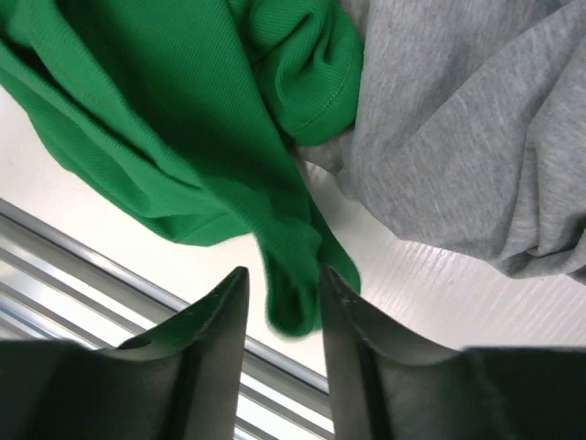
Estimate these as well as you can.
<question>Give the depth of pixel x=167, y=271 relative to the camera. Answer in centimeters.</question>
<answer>Its depth is about 25.5 cm.</answer>
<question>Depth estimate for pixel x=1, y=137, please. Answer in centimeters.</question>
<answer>Roughly 25.3 cm from the viewpoint.</answer>
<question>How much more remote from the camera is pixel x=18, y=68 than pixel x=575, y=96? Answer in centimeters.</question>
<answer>Close to 4.2 cm.</answer>
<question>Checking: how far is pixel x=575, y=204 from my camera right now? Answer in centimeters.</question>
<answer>The depth is 13.6 cm.</answer>
